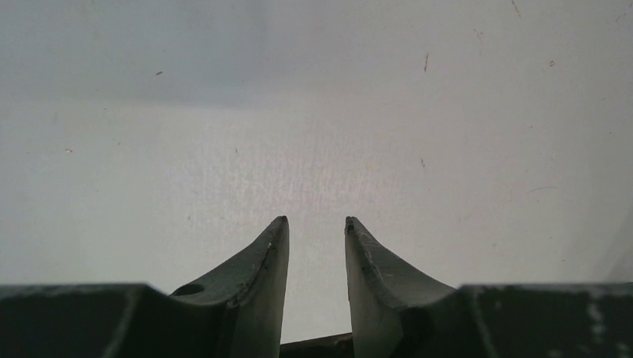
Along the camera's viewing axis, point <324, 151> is 22 cm out.
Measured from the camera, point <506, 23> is 21 cm away.
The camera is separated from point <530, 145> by 27 cm.
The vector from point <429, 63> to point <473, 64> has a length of 3 cm.
